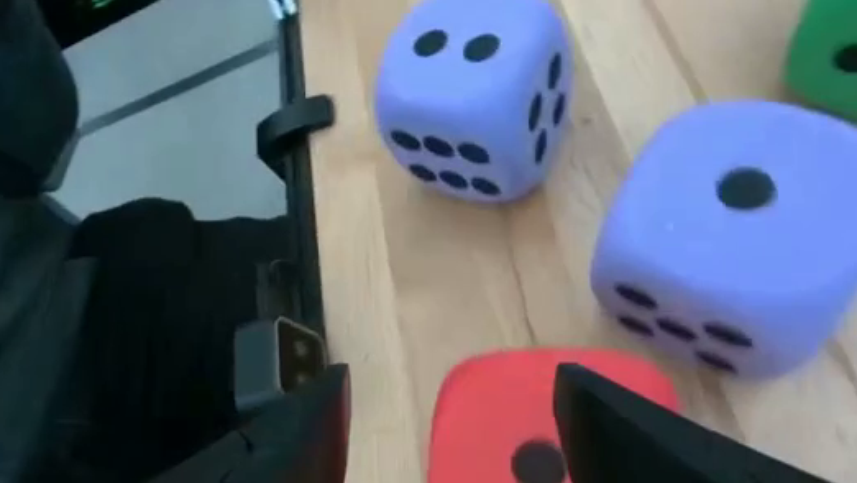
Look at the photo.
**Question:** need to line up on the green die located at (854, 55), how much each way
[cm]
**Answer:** To line the gripper up with the green die located at (854, 55), it should move 17.9 cm right and 7.2 cm up.

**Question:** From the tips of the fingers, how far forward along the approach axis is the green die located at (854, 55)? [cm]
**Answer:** The forward distance from the fingertips along the gripper's pointing direction to the green die located at (854, 55) is 14.6 cm.

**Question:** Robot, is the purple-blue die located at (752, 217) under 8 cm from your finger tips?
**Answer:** no

